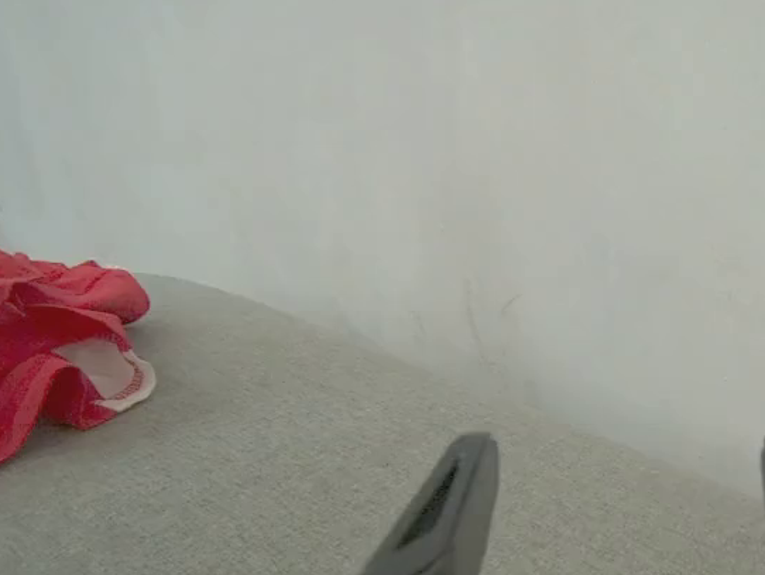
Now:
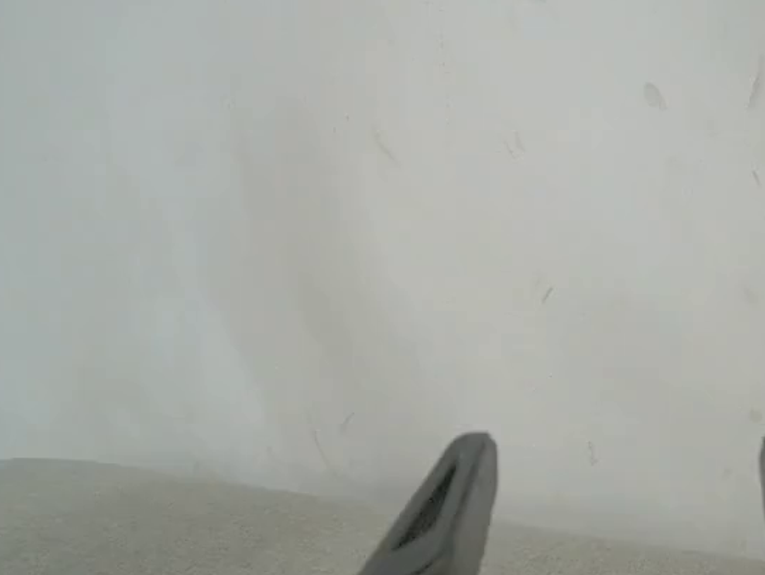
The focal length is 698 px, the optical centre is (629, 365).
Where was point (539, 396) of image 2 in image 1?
[749, 320]
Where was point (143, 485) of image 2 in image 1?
[281, 331]
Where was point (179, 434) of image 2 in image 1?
[326, 278]
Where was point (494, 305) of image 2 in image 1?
[720, 195]
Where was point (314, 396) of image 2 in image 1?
[475, 265]
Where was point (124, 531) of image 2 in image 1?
[252, 386]
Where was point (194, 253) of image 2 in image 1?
[369, 73]
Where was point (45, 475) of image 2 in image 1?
[182, 298]
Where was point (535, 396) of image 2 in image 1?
[743, 319]
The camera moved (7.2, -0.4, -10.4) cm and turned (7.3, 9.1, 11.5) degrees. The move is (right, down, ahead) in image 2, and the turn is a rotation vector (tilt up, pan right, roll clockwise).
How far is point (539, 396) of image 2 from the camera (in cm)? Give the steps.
Same point in image 1: (749, 320)
Lens distortion: small
Corrected for the turn = (749, 320) rotated by (-7.3, -9.1, -11.5) degrees = (635, 397)
Parallax in x = 635 - 539 = 96 px
Pixels from centre = 635 - 629 = 6 px
Depth = (focal length × move right - pixels from centre × move ahead) / parallax = (698 × 7.2 - 6 × (-10.4)) / 96 = (5025.6 - (-62.4)) / 96 = 5088 / 96 = 53.0 cm
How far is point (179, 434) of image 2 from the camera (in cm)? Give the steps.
Same point in image 1: (326, 278)
Lens distortion: small
Corrected for the turn = (326, 278) rotated by (-7.3, -9.1, -11.5) degrees = (181, 442)
Parallax in y = 442 - 434 = 8 px, too small to triangulate
Depth by eye ≈ 66.9 cm
